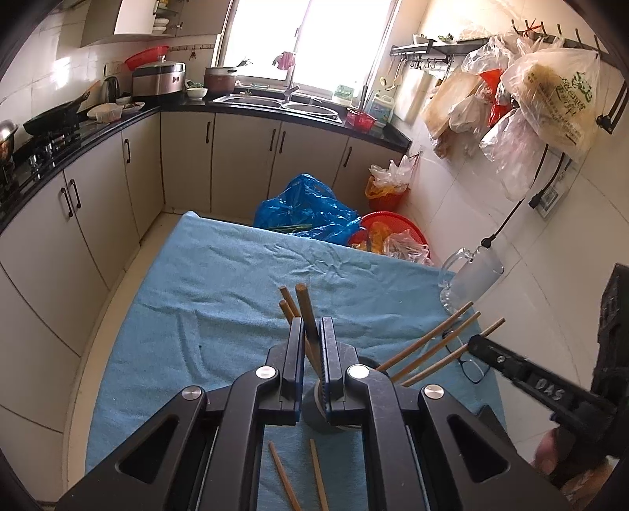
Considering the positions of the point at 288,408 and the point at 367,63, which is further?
the point at 367,63

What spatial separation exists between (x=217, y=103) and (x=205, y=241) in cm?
109.6

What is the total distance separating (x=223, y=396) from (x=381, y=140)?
4.477ft

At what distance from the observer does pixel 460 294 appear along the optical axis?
0.45 m

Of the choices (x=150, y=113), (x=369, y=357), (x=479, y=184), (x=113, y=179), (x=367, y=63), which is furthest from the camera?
(x=367, y=63)

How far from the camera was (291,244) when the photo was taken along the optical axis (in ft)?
1.60

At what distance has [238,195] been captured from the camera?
4.616ft

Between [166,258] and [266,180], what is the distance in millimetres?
1070

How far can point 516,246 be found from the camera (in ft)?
1.62

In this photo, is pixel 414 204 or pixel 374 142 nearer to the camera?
pixel 414 204

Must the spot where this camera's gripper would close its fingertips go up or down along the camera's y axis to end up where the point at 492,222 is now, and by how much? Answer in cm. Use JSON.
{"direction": "up", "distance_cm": 15.6}

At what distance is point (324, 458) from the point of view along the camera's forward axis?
0.754 ft

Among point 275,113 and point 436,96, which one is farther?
point 275,113

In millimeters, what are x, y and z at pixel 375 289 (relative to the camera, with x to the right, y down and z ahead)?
(123, 54, 464)

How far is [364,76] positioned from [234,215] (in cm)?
138.1

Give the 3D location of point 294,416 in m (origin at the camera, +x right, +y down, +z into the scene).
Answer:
(-0.006, 0.049, 0.065)

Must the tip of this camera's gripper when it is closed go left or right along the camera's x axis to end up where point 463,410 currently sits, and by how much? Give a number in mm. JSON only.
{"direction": "right", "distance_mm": 45}

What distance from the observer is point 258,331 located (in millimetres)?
337

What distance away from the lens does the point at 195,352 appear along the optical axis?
0.939ft

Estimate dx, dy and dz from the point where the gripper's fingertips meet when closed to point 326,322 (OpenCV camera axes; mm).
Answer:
(7, -5, -14)

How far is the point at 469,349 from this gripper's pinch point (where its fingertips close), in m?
0.14

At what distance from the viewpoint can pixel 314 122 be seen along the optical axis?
3.623 feet

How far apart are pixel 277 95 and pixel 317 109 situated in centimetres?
36.2

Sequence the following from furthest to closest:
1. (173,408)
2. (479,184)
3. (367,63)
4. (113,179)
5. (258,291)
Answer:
(367,63), (113,179), (479,184), (258,291), (173,408)

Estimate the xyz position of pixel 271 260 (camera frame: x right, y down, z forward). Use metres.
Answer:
(-0.076, -0.003, 0.444)

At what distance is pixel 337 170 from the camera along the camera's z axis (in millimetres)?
1300

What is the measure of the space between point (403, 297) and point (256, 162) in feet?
3.71
